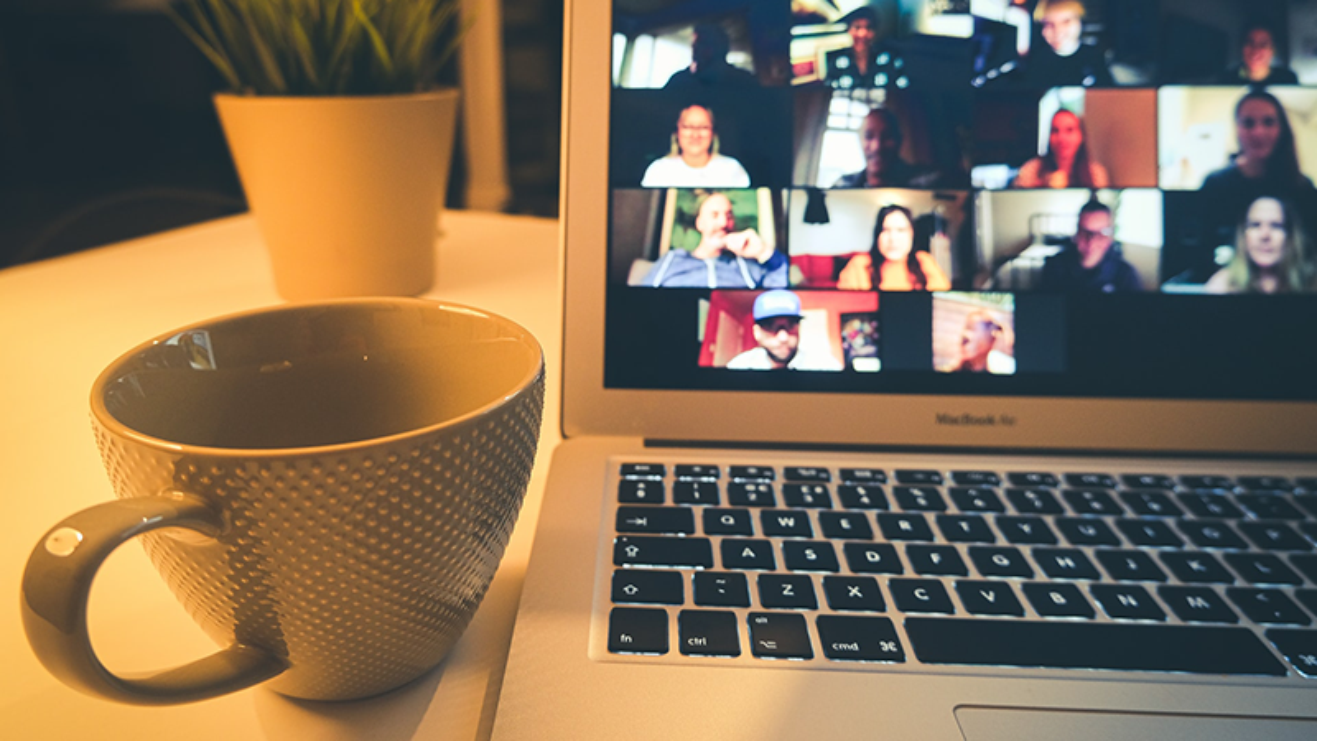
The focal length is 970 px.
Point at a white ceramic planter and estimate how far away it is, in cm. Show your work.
Pixel: (344, 186)
Edges: (216, 101), (433, 246)
Size in the image = √((433 - 216)² + (246 - 101)²) = 261 px
Physical size ≈ 11.9 cm
Distance = focal length · physical size / size in the image = 970 · 11.9 / 261 = 44.2 cm
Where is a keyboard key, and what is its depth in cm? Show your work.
Pixel: (1090, 647)
Edges: (906, 634), (1284, 667)
Size in the image = √((1284 - 906)² + (667 - 634)²) = 379 px
Physical size ≈ 9.6 cm
Distance = focal length · physical size / size in the image = 970 · 9.6 / 379 = 24.6 cm
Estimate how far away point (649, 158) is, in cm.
34.0
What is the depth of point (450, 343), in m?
0.25
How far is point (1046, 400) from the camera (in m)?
0.34
